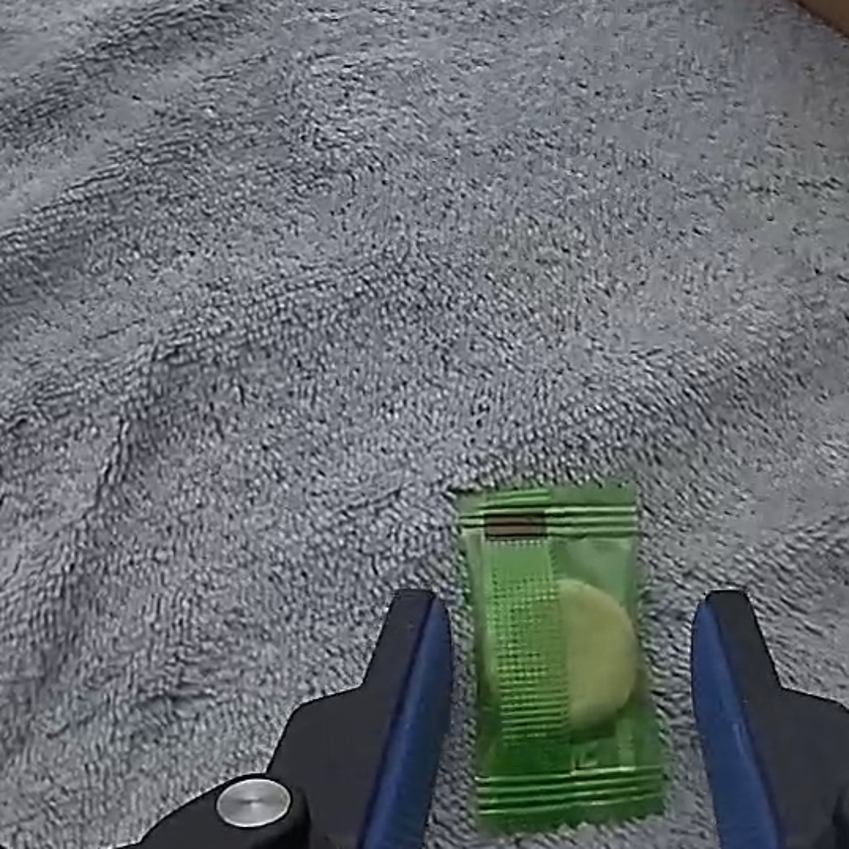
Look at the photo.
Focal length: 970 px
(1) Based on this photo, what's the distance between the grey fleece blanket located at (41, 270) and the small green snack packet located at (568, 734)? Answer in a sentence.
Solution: From the grey fleece blanket located at (41, 270) to the small green snack packet located at (568, 734) it is 0.111 m.
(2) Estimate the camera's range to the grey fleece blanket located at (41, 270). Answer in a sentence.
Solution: The grey fleece blanket located at (41, 270) lies at roughly 0.144 m from the camera.
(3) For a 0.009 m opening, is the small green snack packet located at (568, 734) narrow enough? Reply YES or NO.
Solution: NO
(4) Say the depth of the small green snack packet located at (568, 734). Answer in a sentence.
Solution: In this image, the depth of the small green snack packet located at (568, 734) is roughly 0.120 m.
